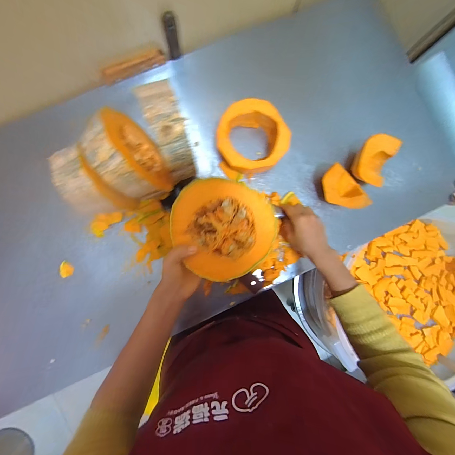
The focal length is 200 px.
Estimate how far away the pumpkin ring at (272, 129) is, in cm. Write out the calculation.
Edges: (253, 98), (253, 174)
True size ≈ 17.5 cm
Apparent size = 174 - 98 = 76 px
Distance from the camera = focal length × true size / apparent size = 200 × 17.5 / 76 = 46.1 cm
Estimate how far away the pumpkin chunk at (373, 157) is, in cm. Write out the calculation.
Edges: (386, 134), (363, 182)
True size ≈ 12.8 cm
Apparent size = √((386 - 363)² + (182 - 134)²) = 53 px
Distance from the camera = focal length × true size / apparent size = 200 × 12.8 / 53 = 48.3 cm
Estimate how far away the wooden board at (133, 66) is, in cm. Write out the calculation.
Edges: (101, 78), (164, 53)
True size ≈ 15.6 cm
Apparent size = √((164 - 101)² + (78 - 53)²) = 68 px
Distance from the camera = focal length × true size / apparent size = 200 × 15.6 / 68 = 45.9 cm
